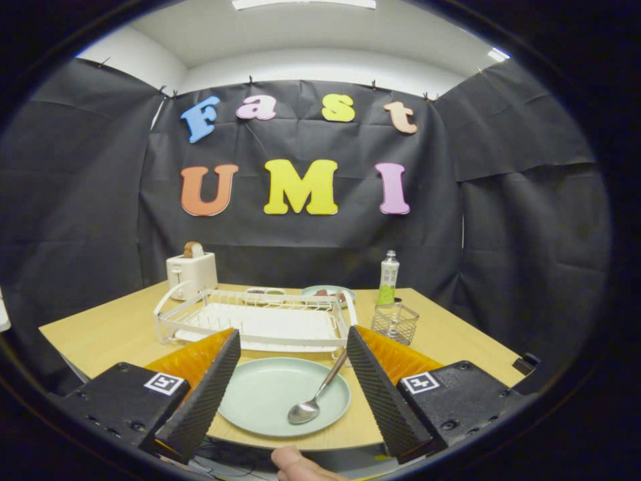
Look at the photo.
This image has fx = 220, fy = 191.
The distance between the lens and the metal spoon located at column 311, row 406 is 20.6 cm.
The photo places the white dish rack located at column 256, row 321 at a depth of 49.5 cm.
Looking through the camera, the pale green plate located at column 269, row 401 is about 21.6 cm away.
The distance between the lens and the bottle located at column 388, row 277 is 66.3 cm.
